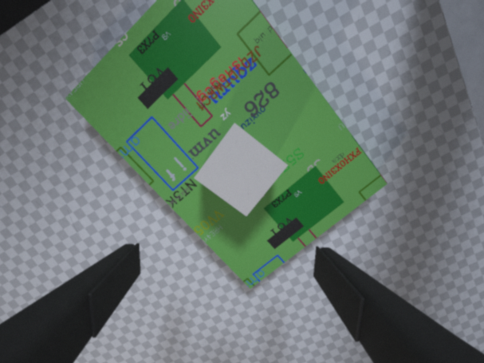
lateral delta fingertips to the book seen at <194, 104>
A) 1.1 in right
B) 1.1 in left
B
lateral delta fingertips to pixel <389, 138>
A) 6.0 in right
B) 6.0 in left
A
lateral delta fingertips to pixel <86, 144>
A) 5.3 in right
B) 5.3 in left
B
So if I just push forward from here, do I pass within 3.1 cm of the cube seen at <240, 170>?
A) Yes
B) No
B
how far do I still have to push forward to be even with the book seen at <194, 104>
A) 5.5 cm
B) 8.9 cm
B
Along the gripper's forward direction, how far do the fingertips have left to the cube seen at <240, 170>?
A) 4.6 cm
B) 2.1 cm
A
